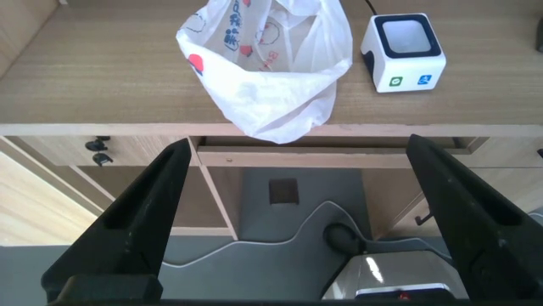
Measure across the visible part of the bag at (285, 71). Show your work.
Physical size ≈ 22.0 cm
Opposite edges: (196, 71), (345, 71)
Apparent size = 345 − 196 = 149 px
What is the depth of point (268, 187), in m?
1.130
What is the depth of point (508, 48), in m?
0.517
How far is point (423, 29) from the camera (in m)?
0.434
